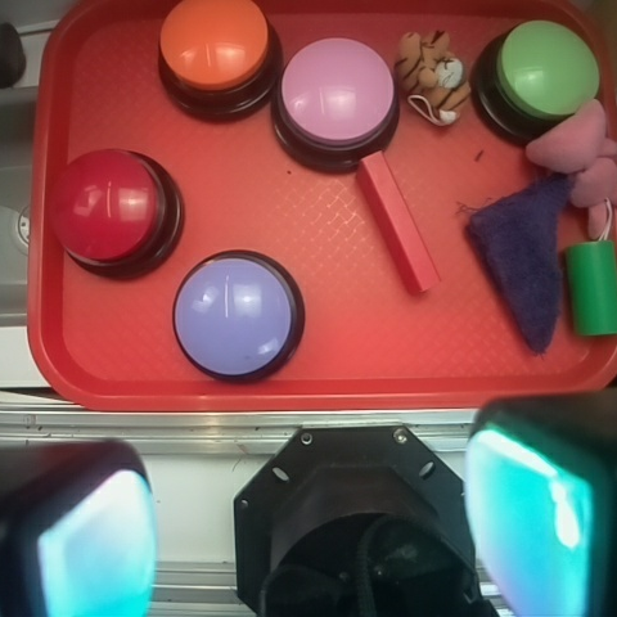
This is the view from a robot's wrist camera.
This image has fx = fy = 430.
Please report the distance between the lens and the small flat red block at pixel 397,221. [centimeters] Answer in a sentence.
Along the camera's viewing axis, the small flat red block at pixel 397,221 is 26.0cm out.
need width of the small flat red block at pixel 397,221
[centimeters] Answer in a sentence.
The breadth of the small flat red block at pixel 397,221 is about 2.1cm.
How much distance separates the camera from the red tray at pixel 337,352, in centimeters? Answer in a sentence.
Measured from the camera, the red tray at pixel 337,352 is 28.7cm away.
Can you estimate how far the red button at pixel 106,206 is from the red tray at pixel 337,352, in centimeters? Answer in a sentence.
In the real scene, the red tray at pixel 337,352 and the red button at pixel 106,206 are separated by 17.3cm, point to point.
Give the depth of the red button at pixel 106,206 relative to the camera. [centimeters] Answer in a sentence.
The distance between the lens and the red button at pixel 106,206 is 25.6cm.
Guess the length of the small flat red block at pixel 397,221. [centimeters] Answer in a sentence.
At full length, the small flat red block at pixel 397,221 measures close to 9.0cm.
